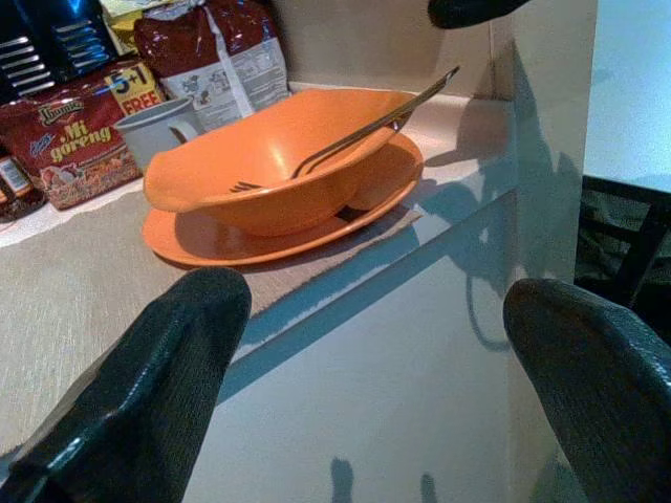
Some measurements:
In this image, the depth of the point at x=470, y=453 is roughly 522 millimetres.
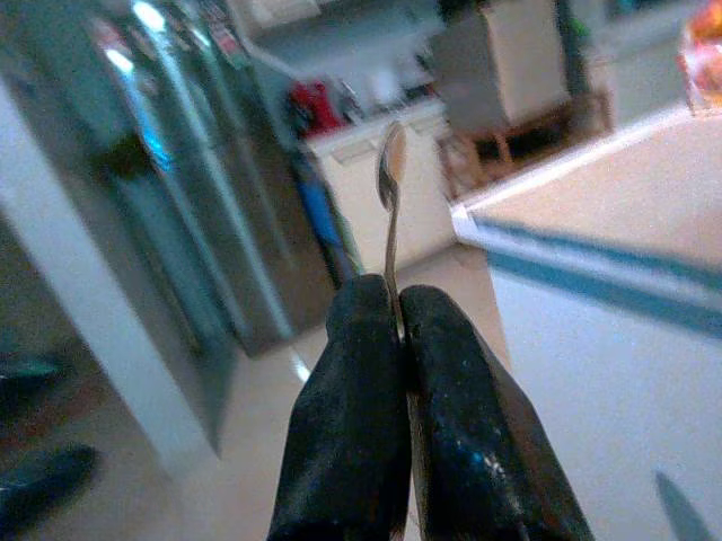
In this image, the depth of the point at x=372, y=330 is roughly 73 millimetres.
